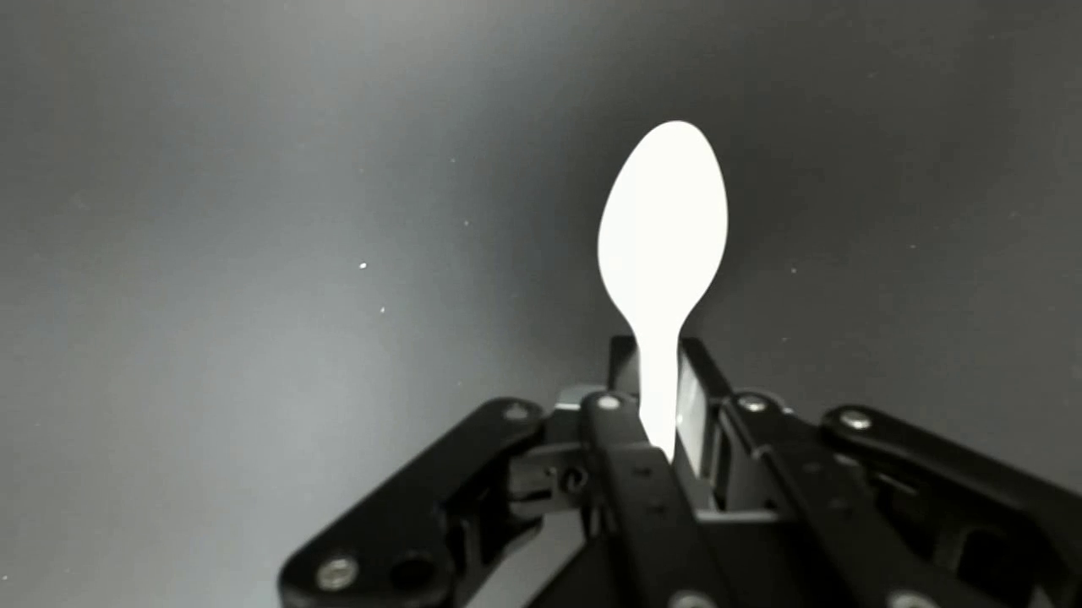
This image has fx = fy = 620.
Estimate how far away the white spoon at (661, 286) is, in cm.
17.1
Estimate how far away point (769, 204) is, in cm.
19.2
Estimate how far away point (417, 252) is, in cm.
19.2
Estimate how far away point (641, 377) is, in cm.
15.1
